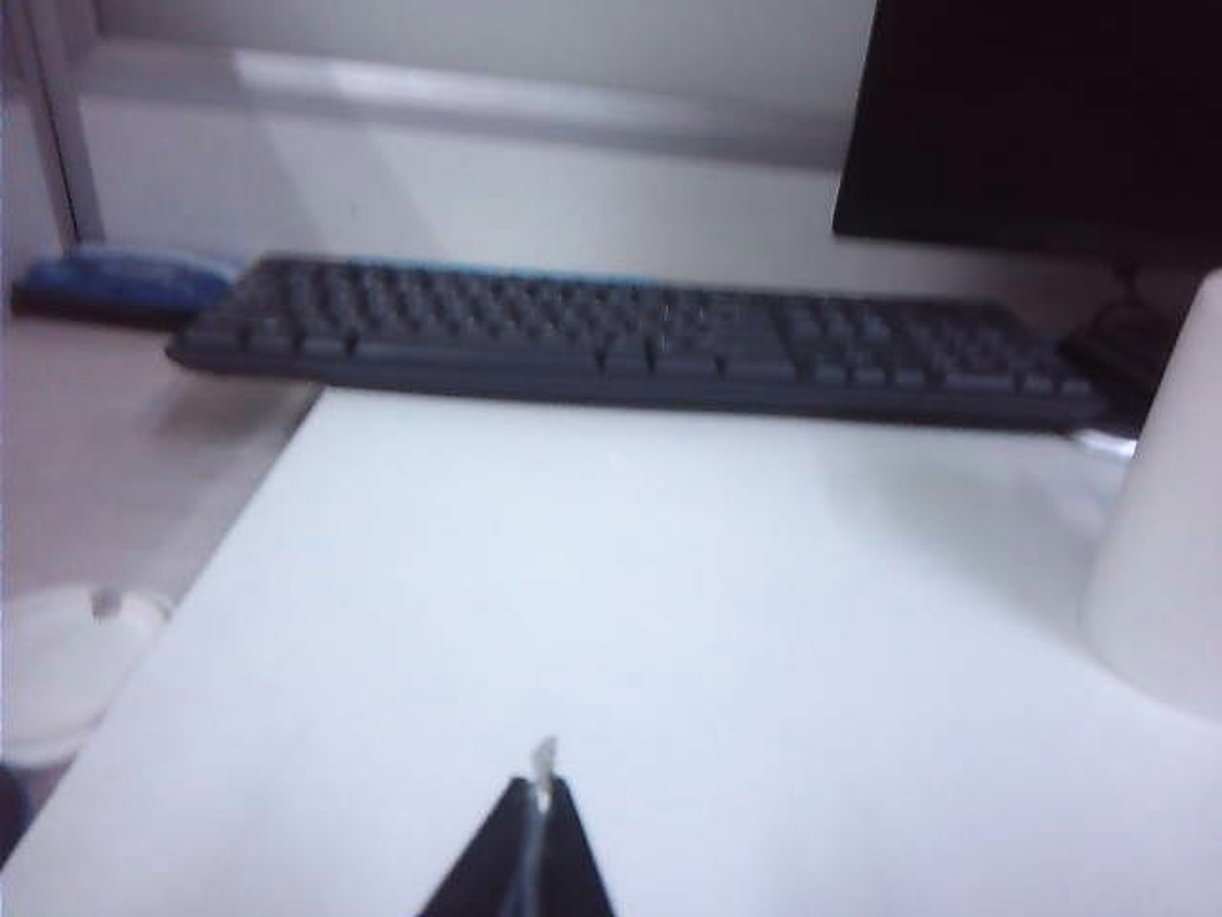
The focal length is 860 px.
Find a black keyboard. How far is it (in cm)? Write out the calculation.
Location: (631, 344)
Edges: (203, 313), (1085, 374)
Size in the image = sqrt((1085 - 203)^2 + (374 - 313)^2) = 884 px
Real size ≈ 43.5 cm
Depth = focal length * real size / size in the image = 860 * 43.5 / 884 = 42.3 cm
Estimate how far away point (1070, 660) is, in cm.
29.4
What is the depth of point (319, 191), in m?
0.602
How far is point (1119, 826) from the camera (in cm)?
23.7
